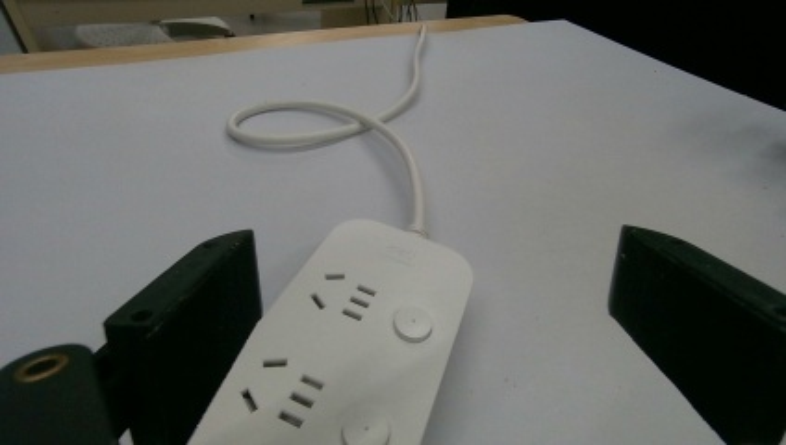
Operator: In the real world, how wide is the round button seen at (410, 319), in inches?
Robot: Approximately 0.5 inches.
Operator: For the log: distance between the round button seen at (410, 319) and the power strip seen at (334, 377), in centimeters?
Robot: Approximately 3.4 centimeters.
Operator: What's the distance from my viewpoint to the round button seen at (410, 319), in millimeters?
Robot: Approximately 149 millimeters.
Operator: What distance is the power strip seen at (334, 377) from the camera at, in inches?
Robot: Approximately 5.2 inches.
